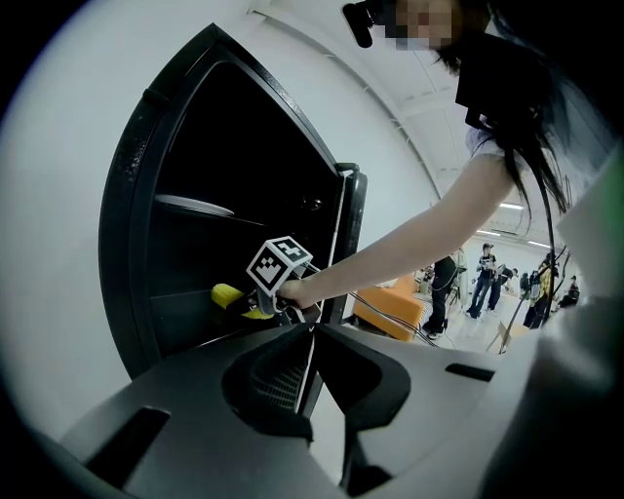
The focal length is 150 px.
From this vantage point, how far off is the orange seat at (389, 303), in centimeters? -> 133.9 centimeters
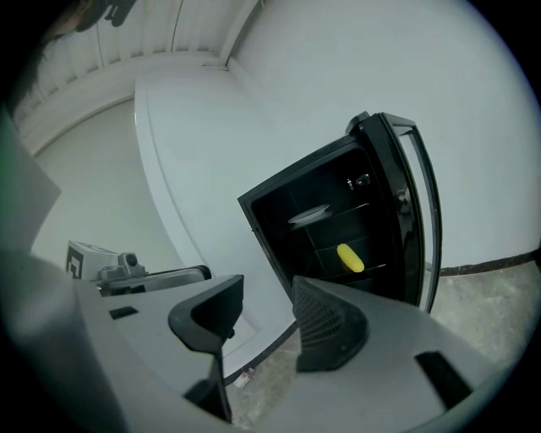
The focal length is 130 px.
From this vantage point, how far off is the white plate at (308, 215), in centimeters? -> 46.3 centimeters
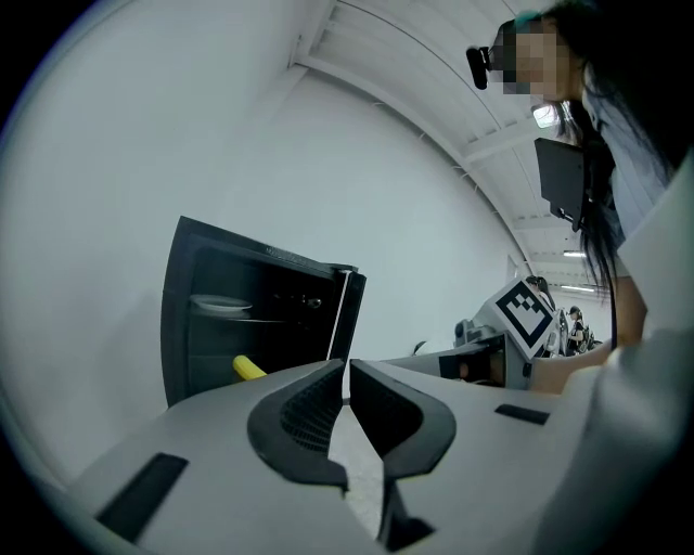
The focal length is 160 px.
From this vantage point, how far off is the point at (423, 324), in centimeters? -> 142.0 centimeters
